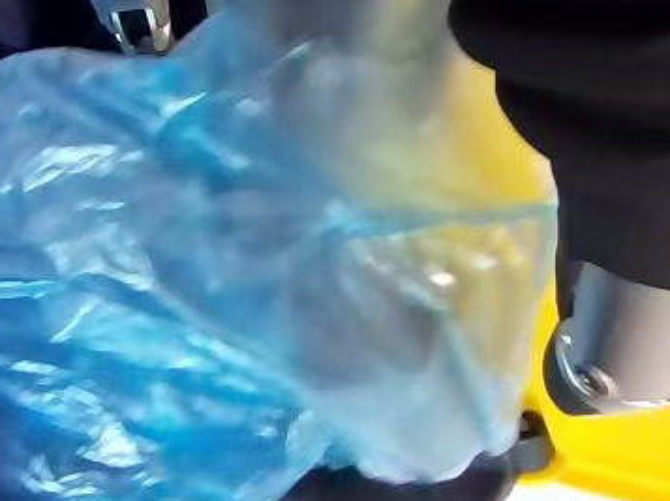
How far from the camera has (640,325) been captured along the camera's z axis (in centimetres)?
9.9

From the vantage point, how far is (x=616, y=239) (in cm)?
8.2

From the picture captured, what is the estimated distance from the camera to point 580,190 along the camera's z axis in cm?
7.4

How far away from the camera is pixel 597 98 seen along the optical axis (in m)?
0.07

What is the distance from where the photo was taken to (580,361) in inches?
5.09

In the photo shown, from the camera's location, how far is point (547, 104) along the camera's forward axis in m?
0.07

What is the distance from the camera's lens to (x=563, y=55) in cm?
6.5

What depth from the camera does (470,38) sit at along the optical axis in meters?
0.08
